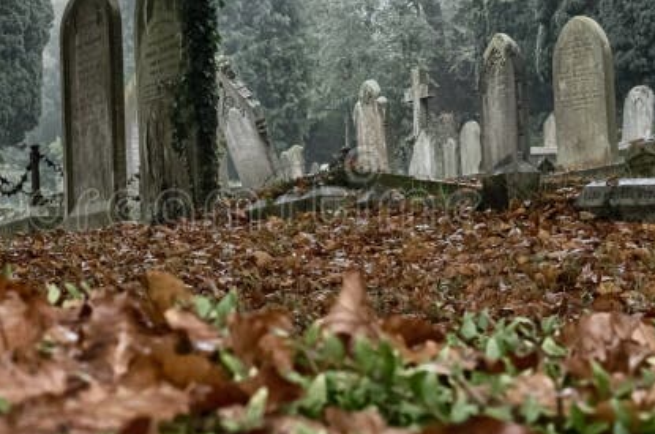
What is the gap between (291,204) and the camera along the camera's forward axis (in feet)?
32.7

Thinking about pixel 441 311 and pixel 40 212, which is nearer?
pixel 441 311

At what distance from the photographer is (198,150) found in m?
10.5

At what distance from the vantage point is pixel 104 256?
707 centimetres

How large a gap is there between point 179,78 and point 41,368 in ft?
30.9

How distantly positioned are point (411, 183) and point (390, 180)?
8.8 inches

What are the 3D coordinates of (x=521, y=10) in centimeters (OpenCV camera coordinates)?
(671, -718, 3538)

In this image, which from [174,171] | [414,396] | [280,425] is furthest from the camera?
[174,171]

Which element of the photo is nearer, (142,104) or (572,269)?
(572,269)

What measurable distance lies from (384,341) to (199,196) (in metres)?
9.01

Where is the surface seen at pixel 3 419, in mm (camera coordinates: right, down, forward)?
(-345, 215, 1066)

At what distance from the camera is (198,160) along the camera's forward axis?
10463mm

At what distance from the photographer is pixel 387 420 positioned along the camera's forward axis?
131 cm

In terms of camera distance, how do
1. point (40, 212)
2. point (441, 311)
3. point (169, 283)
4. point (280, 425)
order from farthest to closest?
point (40, 212) > point (441, 311) > point (169, 283) > point (280, 425)

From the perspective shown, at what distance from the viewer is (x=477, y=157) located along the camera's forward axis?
2535 cm

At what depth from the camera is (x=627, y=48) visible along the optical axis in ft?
96.6

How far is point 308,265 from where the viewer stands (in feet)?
20.3

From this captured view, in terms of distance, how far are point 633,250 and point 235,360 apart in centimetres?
501

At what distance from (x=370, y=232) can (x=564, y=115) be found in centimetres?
959

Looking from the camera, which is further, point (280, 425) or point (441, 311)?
point (441, 311)

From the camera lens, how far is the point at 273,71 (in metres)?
39.7

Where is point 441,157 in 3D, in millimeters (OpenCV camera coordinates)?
(2802, -1492, 25267)

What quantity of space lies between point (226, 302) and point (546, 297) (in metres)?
3.24
